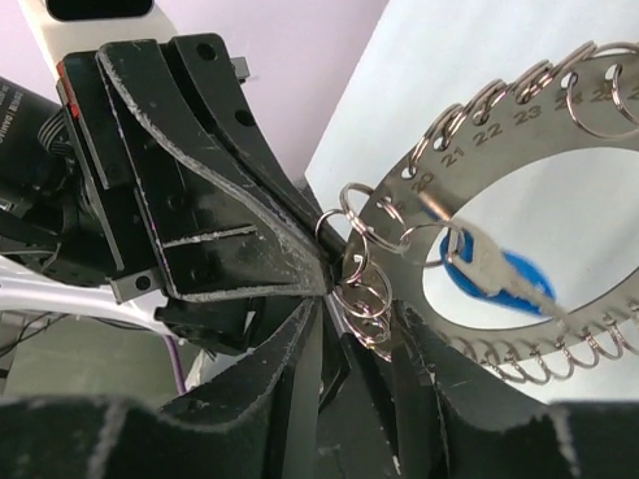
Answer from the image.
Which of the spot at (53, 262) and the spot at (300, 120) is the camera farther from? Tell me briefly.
The spot at (300, 120), I'd say.
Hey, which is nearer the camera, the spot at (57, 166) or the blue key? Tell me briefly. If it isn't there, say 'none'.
The blue key is nearer the lens.
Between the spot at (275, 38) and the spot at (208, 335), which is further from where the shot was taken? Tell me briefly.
The spot at (275, 38) lies farther out.
